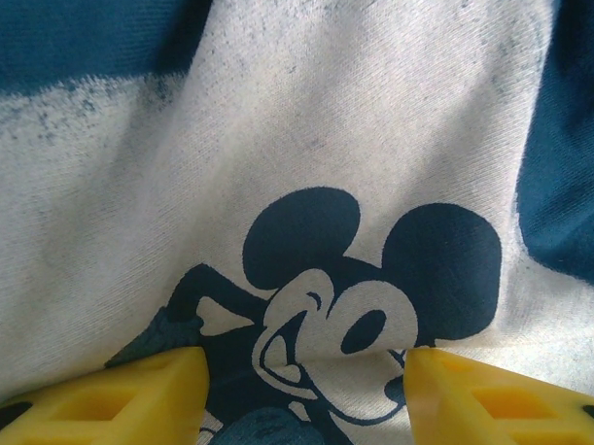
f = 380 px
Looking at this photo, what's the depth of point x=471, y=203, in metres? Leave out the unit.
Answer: 0.081
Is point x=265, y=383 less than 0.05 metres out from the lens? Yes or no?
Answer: no
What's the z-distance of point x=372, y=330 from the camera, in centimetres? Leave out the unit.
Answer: 8.9
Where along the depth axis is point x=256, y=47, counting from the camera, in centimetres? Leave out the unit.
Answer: 6.4
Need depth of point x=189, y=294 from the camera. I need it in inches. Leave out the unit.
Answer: 3.1
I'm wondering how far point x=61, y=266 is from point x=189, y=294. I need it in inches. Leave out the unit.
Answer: 0.9
